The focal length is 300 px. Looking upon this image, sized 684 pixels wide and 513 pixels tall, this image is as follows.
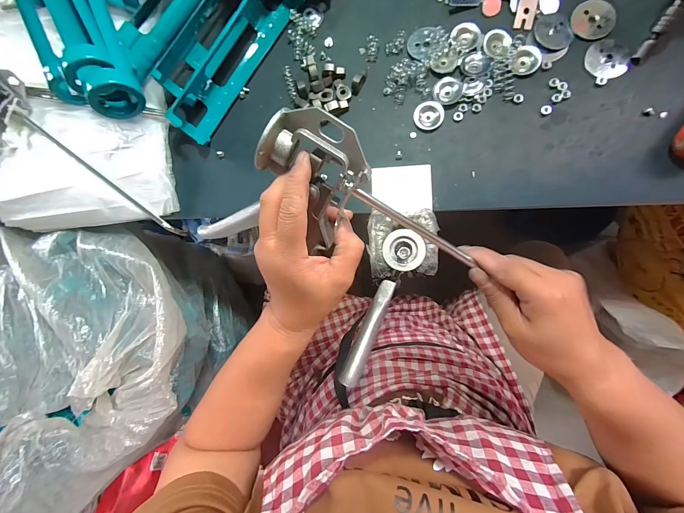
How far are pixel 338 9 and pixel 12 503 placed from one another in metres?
0.668

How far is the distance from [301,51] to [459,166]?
0.253 metres

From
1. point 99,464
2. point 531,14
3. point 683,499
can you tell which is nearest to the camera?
point 683,499

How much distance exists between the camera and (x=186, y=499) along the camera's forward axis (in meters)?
0.234

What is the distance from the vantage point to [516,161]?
0.350m

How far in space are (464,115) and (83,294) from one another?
56.5cm

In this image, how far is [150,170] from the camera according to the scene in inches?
15.19

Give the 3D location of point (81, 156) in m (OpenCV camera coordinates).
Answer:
(-0.350, -0.135, 0.397)

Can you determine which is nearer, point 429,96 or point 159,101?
point 429,96

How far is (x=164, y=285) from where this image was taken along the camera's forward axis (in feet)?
1.304

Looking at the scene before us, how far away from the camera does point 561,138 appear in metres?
0.346

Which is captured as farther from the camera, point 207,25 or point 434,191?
point 207,25

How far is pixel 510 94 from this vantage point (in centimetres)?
35.1

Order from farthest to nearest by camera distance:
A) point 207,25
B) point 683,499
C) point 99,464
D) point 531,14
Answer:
1. point 207,25
2. point 531,14
3. point 99,464
4. point 683,499

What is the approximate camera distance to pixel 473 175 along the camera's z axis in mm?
355

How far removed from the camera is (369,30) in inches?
15.14

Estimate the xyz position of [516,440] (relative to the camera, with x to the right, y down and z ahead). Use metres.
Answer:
(0.149, 0.157, 0.253)

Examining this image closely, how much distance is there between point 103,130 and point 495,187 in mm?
509

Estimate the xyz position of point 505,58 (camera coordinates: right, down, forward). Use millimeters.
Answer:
(195, -235, 352)

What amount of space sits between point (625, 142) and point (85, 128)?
673 mm

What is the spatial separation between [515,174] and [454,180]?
0.069 m

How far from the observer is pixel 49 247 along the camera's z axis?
17.28 inches

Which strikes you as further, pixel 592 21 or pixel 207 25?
pixel 207 25
